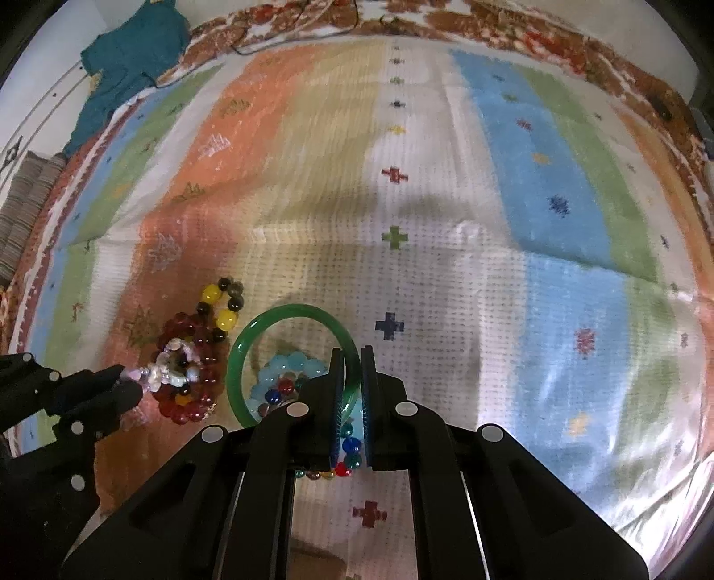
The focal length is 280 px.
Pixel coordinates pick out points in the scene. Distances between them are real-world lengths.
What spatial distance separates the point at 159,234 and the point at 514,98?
0.417m

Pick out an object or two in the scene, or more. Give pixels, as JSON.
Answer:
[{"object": "grey folded cloth", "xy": [22, 209]}, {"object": "teal garment", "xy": [130, 58]}, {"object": "pale bracelet", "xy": [164, 374]}, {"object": "green bangle", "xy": [241, 352]}]

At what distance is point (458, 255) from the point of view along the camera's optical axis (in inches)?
6.37

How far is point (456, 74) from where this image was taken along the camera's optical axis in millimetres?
252

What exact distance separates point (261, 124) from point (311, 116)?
0.176 ft

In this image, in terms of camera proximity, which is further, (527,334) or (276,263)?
(276,263)

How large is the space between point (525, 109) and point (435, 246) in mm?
248

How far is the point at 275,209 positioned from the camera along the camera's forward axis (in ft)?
0.618

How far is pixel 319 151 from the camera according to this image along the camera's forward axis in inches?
8.28

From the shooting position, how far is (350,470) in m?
0.127

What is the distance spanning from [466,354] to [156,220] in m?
0.274

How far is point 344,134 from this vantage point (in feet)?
0.705

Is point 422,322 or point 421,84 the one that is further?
point 421,84

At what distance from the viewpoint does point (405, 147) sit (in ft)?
0.663

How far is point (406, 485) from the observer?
0.405 feet

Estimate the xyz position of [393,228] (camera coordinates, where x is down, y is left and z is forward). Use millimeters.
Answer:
(-40, -24, 168)

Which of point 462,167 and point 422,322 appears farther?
point 462,167

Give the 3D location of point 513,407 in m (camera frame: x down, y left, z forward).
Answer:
(0.068, -0.092, 0.132)
